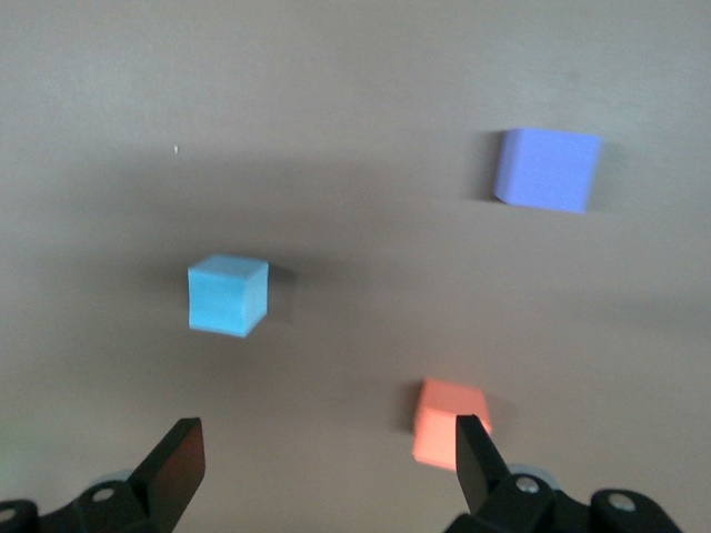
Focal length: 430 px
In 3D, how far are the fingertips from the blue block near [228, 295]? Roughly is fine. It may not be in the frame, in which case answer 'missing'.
about 0.26 metres
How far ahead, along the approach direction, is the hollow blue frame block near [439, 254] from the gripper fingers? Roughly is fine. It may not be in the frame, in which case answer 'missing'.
missing
